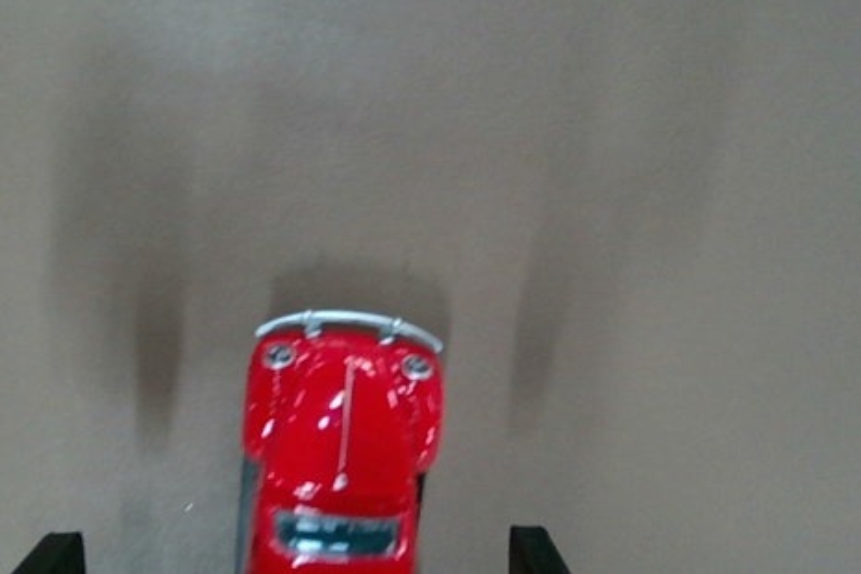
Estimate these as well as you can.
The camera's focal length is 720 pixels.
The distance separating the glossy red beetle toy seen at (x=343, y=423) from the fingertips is 38mm.
